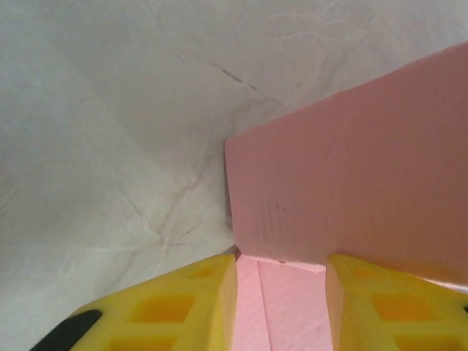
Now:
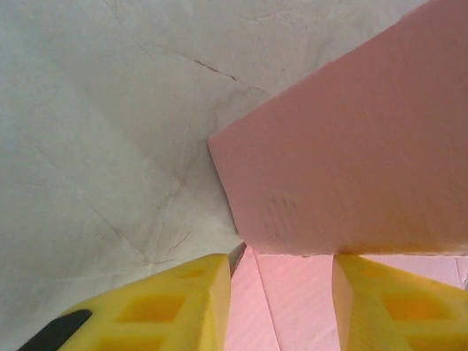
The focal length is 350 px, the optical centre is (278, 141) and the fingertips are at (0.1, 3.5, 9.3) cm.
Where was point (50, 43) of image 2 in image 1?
[103, 45]
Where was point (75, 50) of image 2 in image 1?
[123, 52]
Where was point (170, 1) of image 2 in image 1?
[206, 15]
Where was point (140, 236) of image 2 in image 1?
[159, 220]
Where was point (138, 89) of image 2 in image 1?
[171, 91]
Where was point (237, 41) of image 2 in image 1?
[260, 55]
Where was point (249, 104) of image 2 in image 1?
[265, 112]
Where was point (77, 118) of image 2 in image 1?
[118, 111]
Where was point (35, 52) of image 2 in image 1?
[90, 52]
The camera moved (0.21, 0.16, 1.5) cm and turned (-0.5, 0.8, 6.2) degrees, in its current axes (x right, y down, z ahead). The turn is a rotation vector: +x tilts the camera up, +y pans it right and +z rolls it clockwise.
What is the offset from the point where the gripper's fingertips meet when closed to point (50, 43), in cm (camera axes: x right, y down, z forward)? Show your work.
Match in image 1: (103, 45)
Lens distortion: small
With the camera's turn undone = (103, 45) rotated by (0.5, -0.8, -6.2) degrees = (87, 61)
Parallax in x = 87 - 50 = 37 px
Pixels from centre = 87 - 278 = -191 px
Depth = (focal length * move right - pixels from centre * move ahead) / parallax = (350 * 0.21 - (-191) * 1.5) / 37 = (73.5 - (-286.5)) / 37 = 360 / 37 = 9.7 cm
Right of the camera = (x - centre x) * depth / focal length = (50 - 278) * 9.7 / 350 = -6.3 cm
Down from the camera = (y - centre y) * depth / focal length = (43 - 141) * 9.7 / 350 = -2.7 cm
From the fingertips = (right, down, depth) - fingertips = (-6.3, -2.7, 9.7) - (0.1, 3.5, 9.3) = (-6.4, -6.2, 0.4) cm
Between the fingers? no
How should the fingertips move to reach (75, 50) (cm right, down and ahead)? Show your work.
Match in image 1: (123, 52)
Lens distortion: small
With the camera's turn undone = (123, 52) rotated by (0.5, -0.8, -6.2) degrees = (108, 66)
Parallax in x = 108 - 75 = 33 px
Pixels from centre = 108 - 278 = -170 px
Depth = (focal length * move right - pixels from centre * move ahead) / parallax = (350 * 0.21 - (-170) * 1.5) / 33 = (73.5 - (-255)) / 33 = 328.5 / 33 = 10.0 cm
Right of the camera = (x - centre x) * depth / focal length = (75 - 278) * 10.0 / 350 = -5.8 cm
Down from the camera = (y - centre y) * depth / focal length = (50 - 141) * 10.0 / 350 = -2.6 cm
From the fingertips = (right, down, depth) - fingertips = (-5.8, -2.6, 10.0) - (0.1, 3.5, 9.3) = (-5.9, -6.1, 0.7) cm
Between the fingers? no
